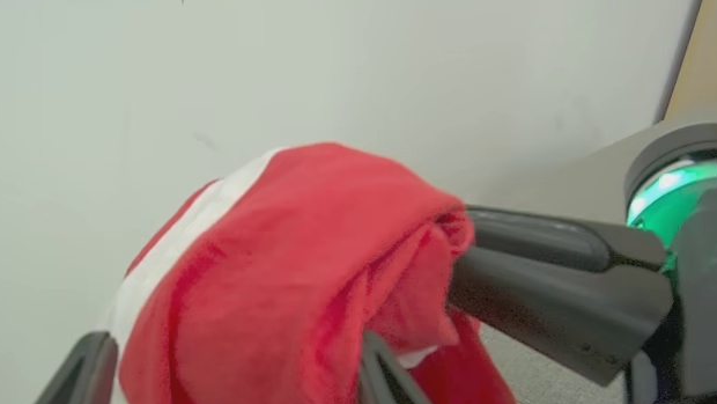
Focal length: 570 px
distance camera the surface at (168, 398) Estimated at 11.1cm.
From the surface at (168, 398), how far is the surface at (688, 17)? Roughly 177.1cm in a straight line.
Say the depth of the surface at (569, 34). 124.4cm or so.
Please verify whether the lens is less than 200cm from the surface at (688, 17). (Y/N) Y
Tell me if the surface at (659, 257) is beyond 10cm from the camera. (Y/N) Y
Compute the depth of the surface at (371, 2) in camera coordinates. 84.4cm, roughly.
